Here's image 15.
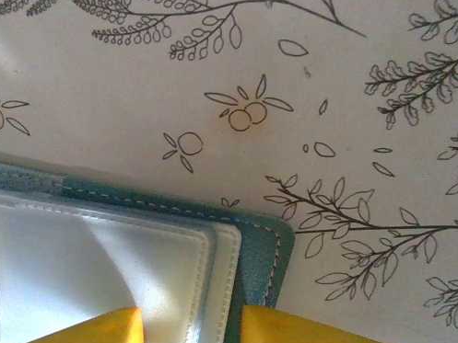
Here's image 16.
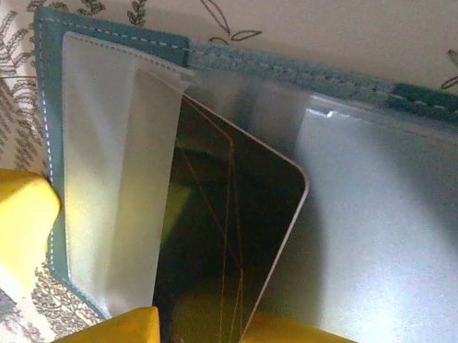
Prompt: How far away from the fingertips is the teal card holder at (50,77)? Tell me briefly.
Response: Looks like 3 inches.

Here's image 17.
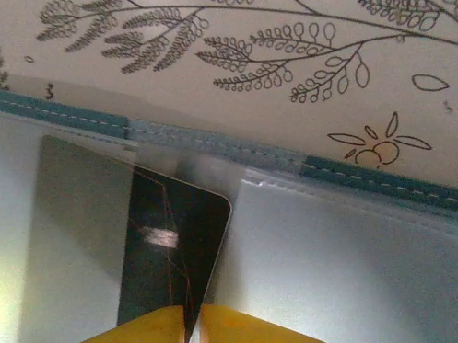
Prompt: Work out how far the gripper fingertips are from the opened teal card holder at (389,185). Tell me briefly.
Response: Roughly 2 inches.

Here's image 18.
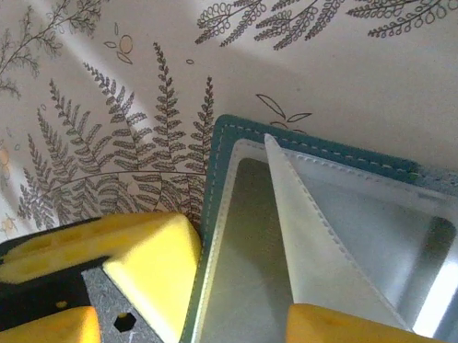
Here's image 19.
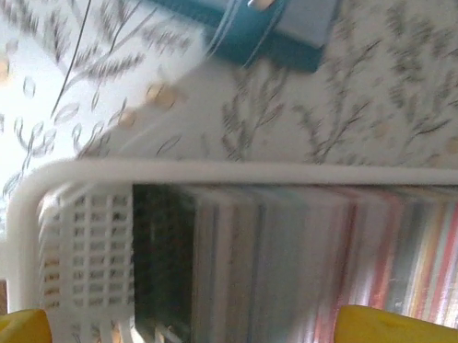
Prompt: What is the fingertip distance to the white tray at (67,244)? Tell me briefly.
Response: 4 inches.

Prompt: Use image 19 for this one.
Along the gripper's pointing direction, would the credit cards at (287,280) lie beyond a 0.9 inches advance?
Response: Yes

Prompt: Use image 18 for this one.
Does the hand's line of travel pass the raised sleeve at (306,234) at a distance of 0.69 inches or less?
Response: No

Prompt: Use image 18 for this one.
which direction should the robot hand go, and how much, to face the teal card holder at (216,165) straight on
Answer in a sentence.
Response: You'd go 0 inches to the right and 1 inch up.

